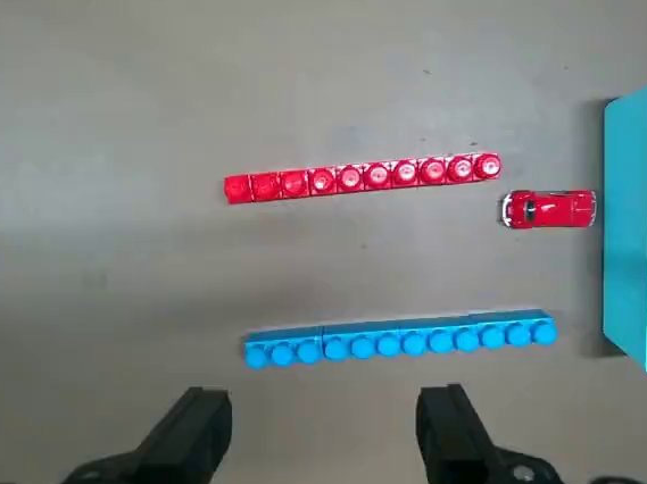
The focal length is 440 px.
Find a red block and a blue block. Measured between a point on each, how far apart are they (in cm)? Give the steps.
Red block: pixel (238, 190), depth ~ 49.2 cm
Blue block: pixel (280, 347), depth ~ 52.0 cm
Offset in the image plane ~ 18.6 cm
Depth offset = 52.0 - 49.2 = 2.8 cm
Distance = sqrt(offset in the image plane**2 + depth offset**2) = sqrt(18.6**2 + 2.8**2) = 18.8 cm
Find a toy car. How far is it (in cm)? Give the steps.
Pixel: (525, 208)
Edges: (502, 209), (595, 209)
Apparent size = 595 - 502 = 93 px
Actual size ~ 10.7 cm
Depth = focal length * actual size / apparent size = 440 * 10.7 / 93 = 50.6 cm
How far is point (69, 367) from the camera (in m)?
0.574
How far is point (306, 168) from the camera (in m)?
0.533
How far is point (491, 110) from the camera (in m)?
0.525
